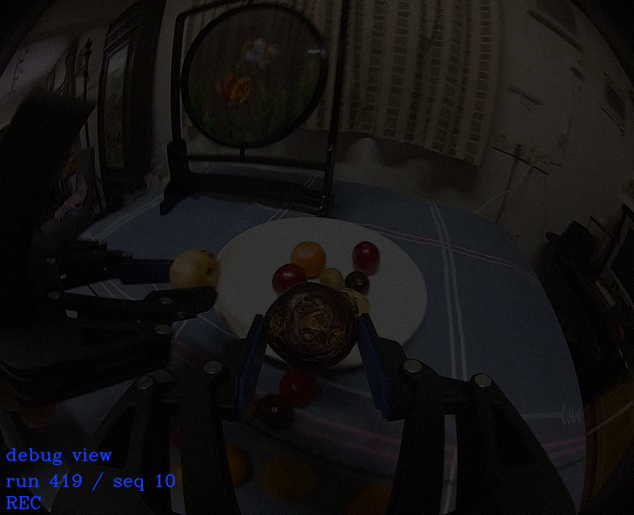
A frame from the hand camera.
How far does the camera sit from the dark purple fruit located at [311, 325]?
approximately 105 millimeters
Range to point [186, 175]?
approximately 480 millimeters
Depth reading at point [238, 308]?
approximately 254 millimeters
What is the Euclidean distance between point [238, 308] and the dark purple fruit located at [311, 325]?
approximately 172 millimeters
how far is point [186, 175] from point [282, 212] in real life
approximately 254 millimeters
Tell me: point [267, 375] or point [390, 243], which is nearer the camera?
point [267, 375]
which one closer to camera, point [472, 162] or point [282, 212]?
point [282, 212]
